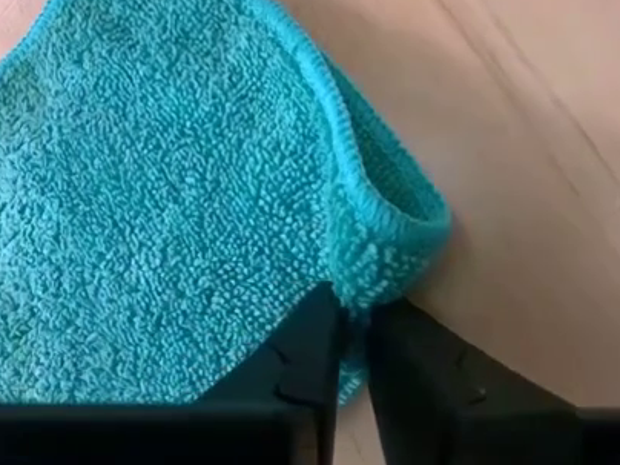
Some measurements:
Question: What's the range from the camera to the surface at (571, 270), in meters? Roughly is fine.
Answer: I'd say 0.08 m.

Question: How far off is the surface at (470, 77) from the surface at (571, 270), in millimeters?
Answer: 39 mm

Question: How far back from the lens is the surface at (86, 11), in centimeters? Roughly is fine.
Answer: About 13 cm.

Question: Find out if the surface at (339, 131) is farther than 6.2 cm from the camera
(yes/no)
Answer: yes

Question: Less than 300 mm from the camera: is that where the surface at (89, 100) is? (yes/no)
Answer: yes

